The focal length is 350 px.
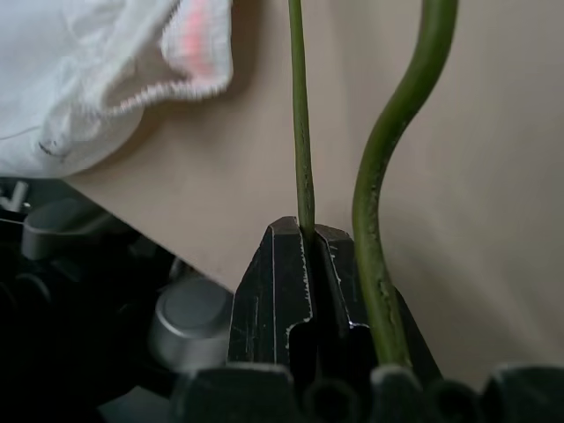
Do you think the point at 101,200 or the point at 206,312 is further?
the point at 206,312

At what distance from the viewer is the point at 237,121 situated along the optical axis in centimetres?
15.1

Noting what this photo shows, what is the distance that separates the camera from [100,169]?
0.194 m

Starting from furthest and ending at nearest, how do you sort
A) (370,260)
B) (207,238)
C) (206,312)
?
(206,312)
(207,238)
(370,260)

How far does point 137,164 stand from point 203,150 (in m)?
0.043

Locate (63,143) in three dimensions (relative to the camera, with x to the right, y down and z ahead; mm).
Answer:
(-103, -33, 166)

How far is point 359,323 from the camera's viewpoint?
0.057 metres

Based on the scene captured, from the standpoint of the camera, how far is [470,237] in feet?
0.381

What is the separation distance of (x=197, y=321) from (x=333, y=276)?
0.283 meters

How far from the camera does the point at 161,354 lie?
0.307 meters

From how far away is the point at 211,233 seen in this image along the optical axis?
0.158 meters

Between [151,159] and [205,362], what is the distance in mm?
203

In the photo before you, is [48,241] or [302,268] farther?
[48,241]

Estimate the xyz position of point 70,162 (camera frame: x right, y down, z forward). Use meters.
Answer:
(-0.105, -0.025, 0.176)

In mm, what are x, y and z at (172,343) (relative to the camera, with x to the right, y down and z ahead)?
(-93, 118, 307)

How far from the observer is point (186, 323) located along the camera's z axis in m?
0.316

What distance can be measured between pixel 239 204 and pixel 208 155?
0.028 metres

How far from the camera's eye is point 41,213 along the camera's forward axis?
0.378m

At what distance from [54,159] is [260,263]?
0.157 meters

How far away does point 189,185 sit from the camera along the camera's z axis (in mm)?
164

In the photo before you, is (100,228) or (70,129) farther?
(100,228)

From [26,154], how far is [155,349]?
0.652 feet

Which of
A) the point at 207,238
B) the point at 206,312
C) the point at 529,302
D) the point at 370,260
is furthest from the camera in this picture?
the point at 206,312
